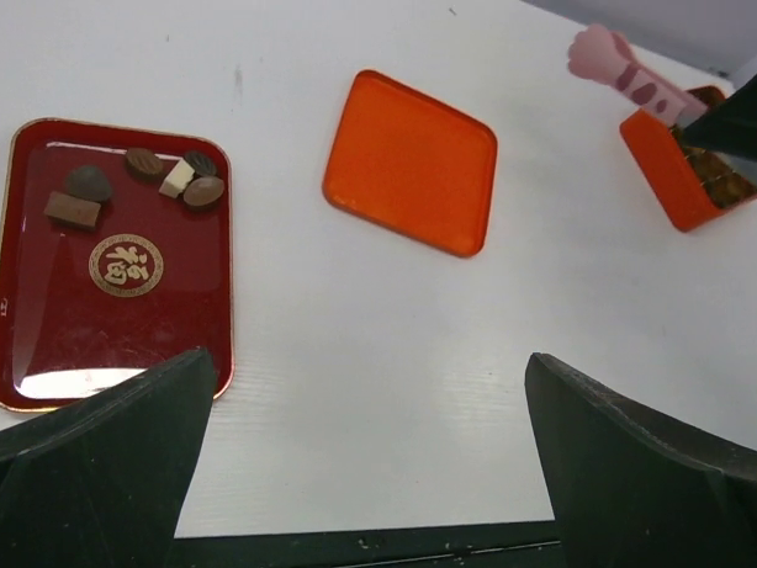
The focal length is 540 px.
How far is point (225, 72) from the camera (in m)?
0.53
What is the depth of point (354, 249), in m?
0.53
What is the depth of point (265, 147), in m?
0.52
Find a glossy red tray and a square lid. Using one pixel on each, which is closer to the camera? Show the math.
Glossy red tray: pixel (105, 339), depth ≈ 41.2 cm
Square lid: pixel (411, 163), depth ≈ 58.6 cm
Compare the depths: 41.2 < 58.6
Answer: glossy red tray
